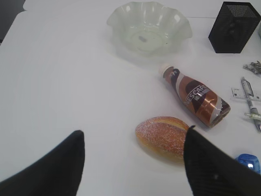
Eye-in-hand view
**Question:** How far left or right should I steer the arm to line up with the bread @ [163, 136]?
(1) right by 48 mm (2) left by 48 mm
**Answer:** (1) right by 48 mm

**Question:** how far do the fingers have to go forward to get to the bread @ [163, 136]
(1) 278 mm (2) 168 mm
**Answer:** (2) 168 mm

